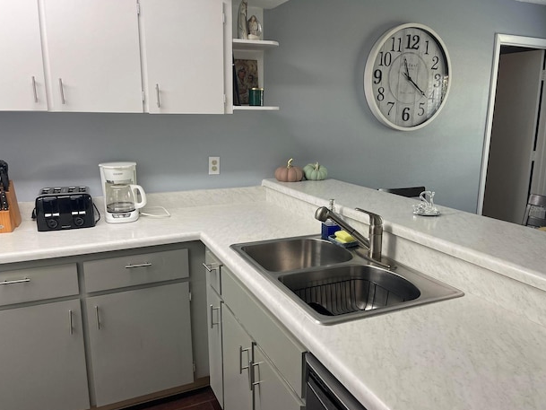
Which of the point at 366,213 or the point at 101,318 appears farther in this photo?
the point at 101,318

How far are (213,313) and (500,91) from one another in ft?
12.8

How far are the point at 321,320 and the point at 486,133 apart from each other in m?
3.08

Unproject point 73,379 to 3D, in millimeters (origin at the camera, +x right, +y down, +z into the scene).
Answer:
(-920, 808, 2020)

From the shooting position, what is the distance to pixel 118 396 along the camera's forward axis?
2127mm

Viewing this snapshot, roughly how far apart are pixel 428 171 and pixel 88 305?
2619 mm

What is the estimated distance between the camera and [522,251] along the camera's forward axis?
53.0 inches

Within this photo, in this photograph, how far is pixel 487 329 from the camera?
115 centimetres

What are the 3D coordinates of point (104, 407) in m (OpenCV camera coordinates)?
(-0.82, 0.99, 2.13)

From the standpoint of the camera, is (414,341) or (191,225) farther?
(191,225)

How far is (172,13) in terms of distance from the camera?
6.98 feet

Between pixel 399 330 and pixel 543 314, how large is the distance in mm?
399

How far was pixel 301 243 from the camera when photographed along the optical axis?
1.95 meters

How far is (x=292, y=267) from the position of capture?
1.97 metres

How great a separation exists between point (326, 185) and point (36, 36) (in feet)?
5.40

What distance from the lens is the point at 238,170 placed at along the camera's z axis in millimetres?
2766

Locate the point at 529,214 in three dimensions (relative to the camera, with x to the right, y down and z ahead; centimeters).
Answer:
(168, 6, 284)

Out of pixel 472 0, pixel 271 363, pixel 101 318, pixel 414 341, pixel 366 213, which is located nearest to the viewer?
pixel 414 341

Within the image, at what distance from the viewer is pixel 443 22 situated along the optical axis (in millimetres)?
3231

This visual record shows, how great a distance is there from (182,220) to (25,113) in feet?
3.11

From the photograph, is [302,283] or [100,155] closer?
[302,283]

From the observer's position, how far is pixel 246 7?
237cm

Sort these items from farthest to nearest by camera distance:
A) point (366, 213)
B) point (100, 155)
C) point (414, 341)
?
point (100, 155)
point (366, 213)
point (414, 341)
